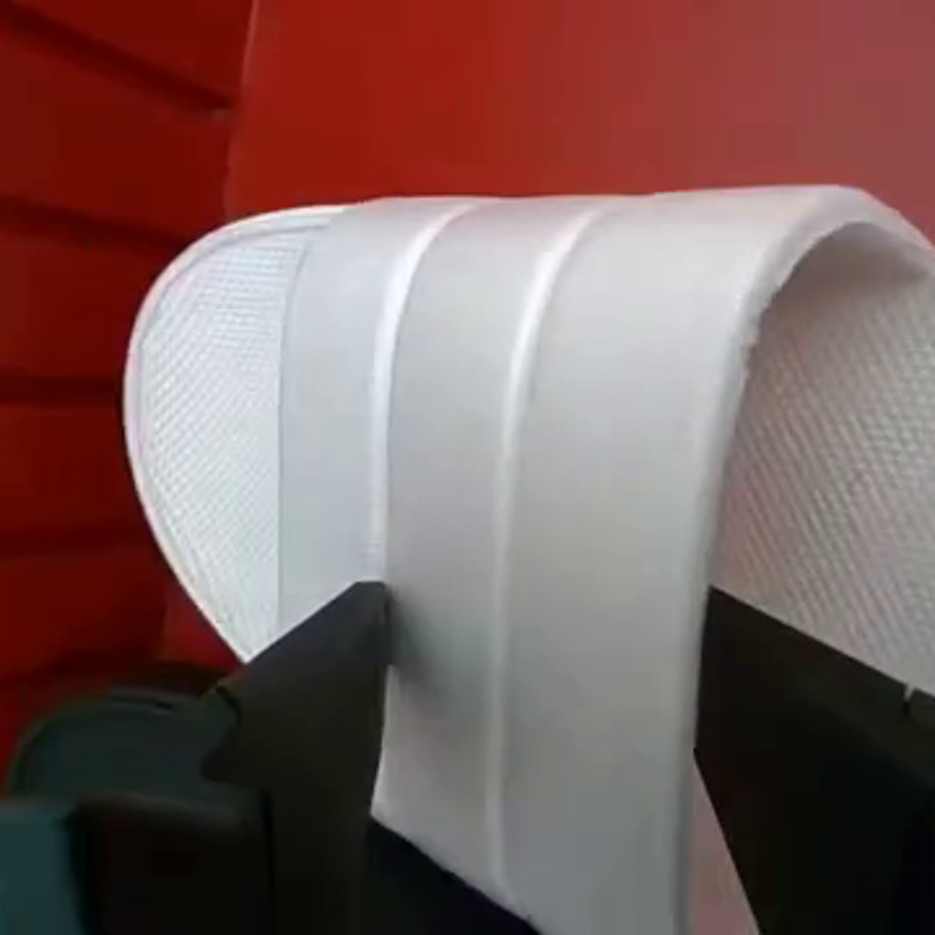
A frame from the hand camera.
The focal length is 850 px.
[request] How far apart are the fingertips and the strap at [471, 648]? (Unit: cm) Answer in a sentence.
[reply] The gap from the gripper tips to the strap at [471, 648] is around 0.8 cm.
